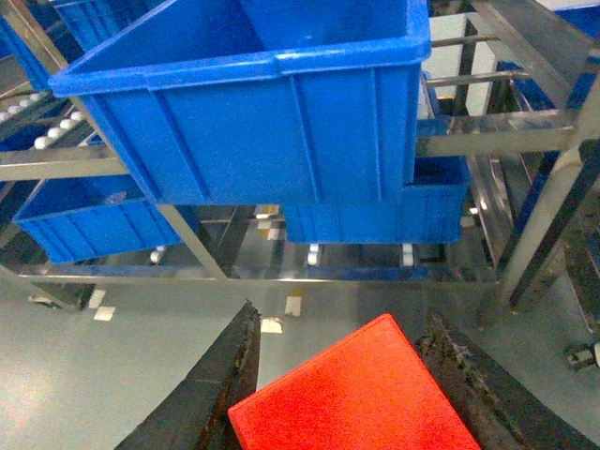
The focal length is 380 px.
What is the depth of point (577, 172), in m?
0.53
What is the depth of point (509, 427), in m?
0.06
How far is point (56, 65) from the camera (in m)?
0.46
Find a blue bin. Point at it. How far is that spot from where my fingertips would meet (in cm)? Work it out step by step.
Where the fingertips would meet: pixel (342, 320), depth: about 10.1 cm
Blue bin: pixel (253, 104), depth: about 33.9 cm
Ahead = object depth - fingertip depth = 33.9 - 10.1 = 23.8 cm
Right of the fingertips: about -5.9 cm
Down from the fingertips: about -14.1 cm
Distance = sqrt(ahead^2 + right^2 + down^2) = sqrt(23.8^2 + (-5.9)^2 + (-14.1)^2) = 28.3 cm
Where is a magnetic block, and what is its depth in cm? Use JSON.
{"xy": [356, 394], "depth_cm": 6.7}
